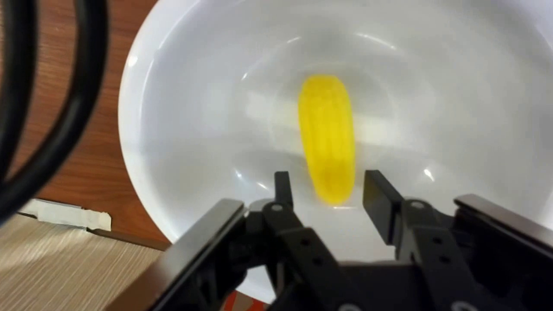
Determine whether the yellow corn cob at (327, 136) or pixel (124, 60) is closer to the camera. Answer: the yellow corn cob at (327, 136)
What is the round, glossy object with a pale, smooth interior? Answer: It is a white bowl.
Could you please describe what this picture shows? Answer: A black gripper is positioned over a white bowl containing a single yellow, elongated object that resembles an ear of corn, with black cabling and a wooden surface visible at the left.
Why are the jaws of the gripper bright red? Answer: They are black, not red.
